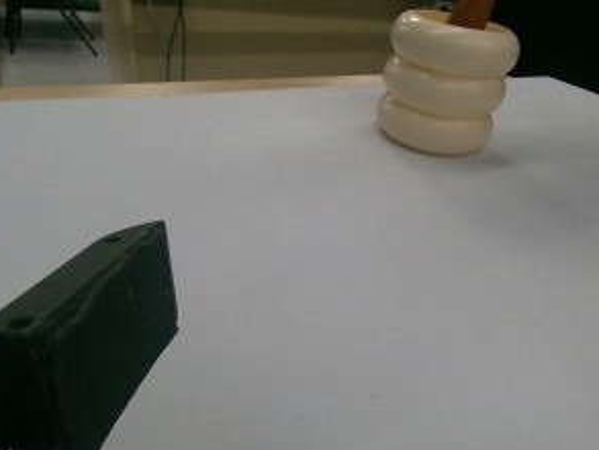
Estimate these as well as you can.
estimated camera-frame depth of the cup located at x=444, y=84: 13 inches
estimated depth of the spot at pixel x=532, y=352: 8 inches
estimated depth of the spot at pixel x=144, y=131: 14 inches
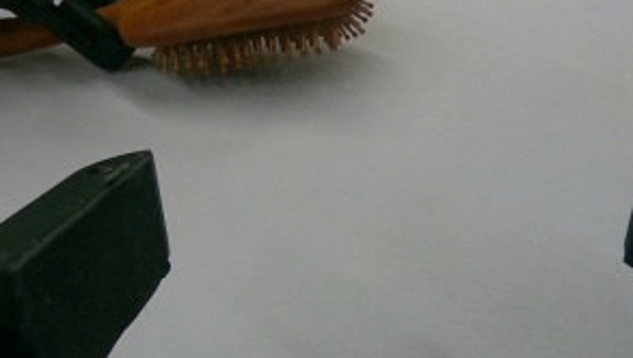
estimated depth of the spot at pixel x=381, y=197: 7 inches
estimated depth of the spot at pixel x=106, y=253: 3 inches
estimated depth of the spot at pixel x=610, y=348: 5 inches
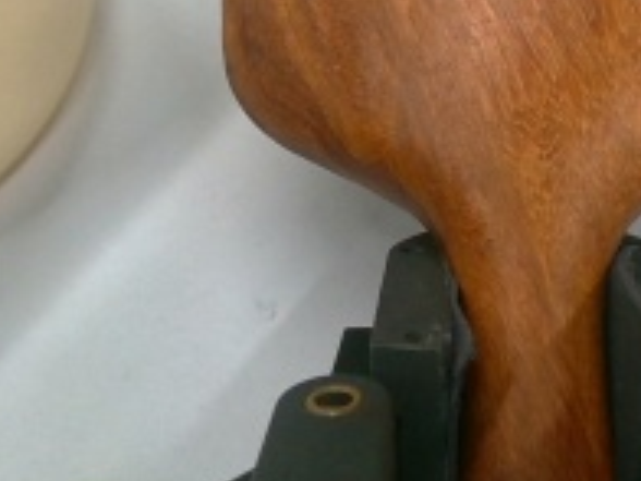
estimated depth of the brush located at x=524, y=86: 3 inches
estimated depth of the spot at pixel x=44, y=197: 6 inches
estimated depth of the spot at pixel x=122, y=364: 5 inches
